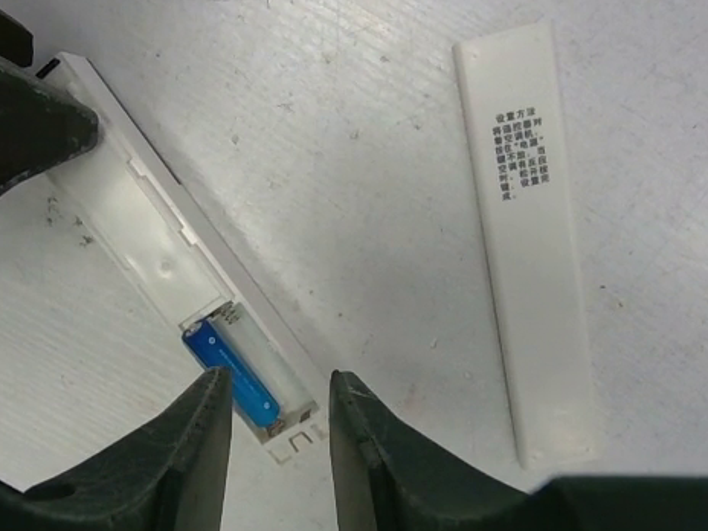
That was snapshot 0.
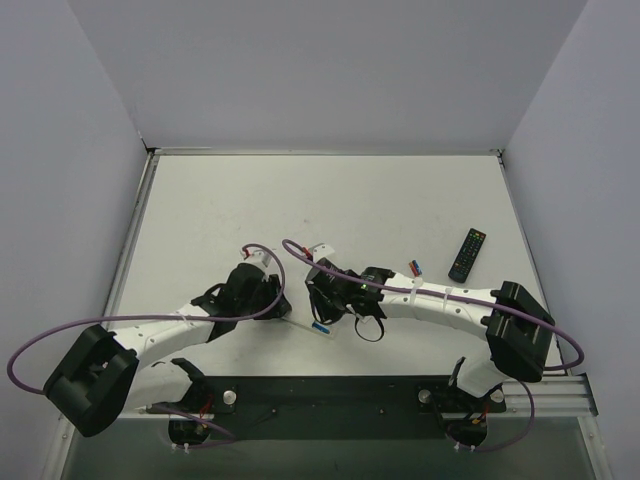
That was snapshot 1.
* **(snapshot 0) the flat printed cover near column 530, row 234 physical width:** 2.8 cm
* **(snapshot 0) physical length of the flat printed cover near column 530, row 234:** 14.8 cm
